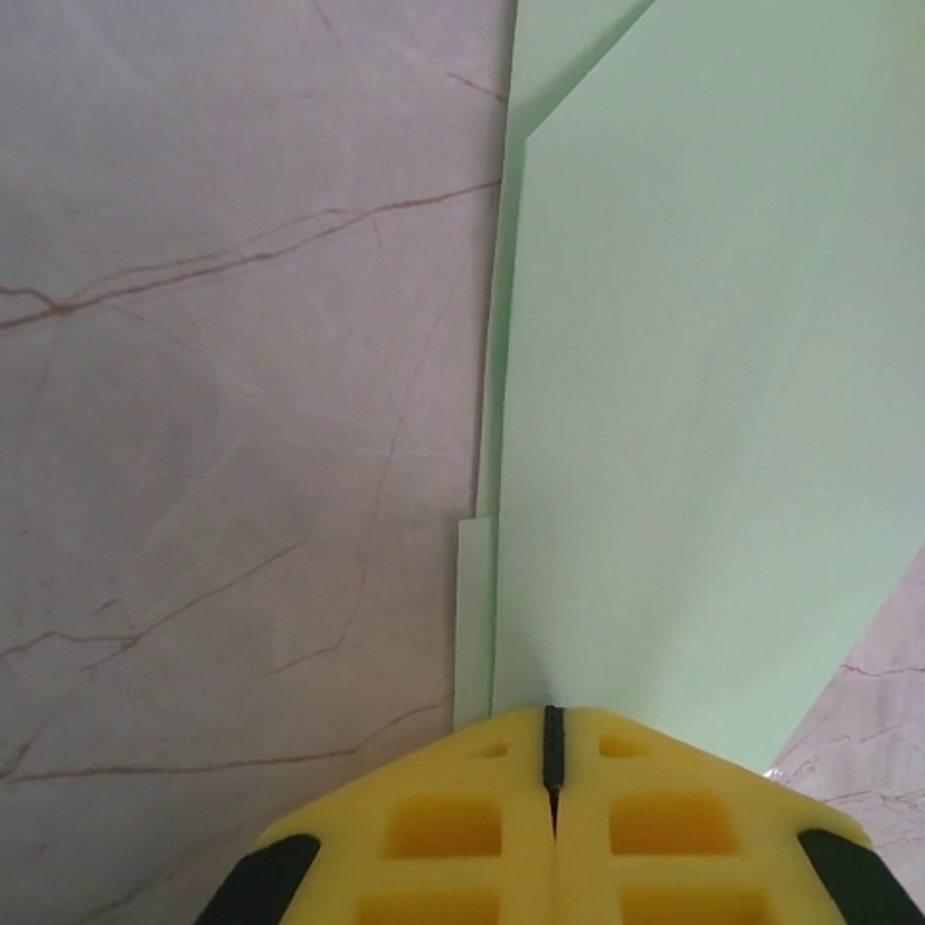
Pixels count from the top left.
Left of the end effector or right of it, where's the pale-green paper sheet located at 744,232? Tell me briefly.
right

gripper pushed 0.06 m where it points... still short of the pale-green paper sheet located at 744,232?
nope

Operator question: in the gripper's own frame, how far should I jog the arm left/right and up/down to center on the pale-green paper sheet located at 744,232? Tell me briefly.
You'd move 0.025 m right and 0.056 m up.

